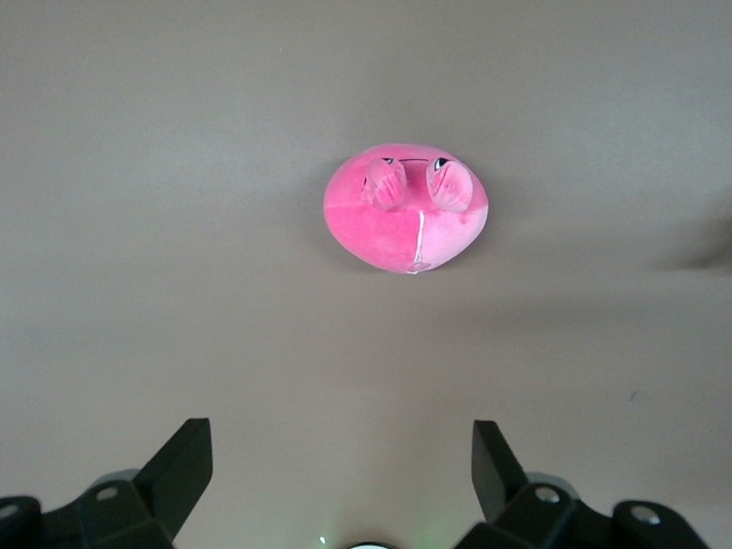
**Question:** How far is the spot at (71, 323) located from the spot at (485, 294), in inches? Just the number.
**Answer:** 24

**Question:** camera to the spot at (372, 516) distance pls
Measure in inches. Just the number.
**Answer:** 27

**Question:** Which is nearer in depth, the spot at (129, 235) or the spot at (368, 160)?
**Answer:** spot at (368, 160)

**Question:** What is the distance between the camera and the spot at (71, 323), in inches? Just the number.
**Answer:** 26

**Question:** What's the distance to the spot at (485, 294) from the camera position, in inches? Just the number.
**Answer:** 24

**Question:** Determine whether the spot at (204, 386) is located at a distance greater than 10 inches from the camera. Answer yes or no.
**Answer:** yes

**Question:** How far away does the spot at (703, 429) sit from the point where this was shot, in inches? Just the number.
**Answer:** 25

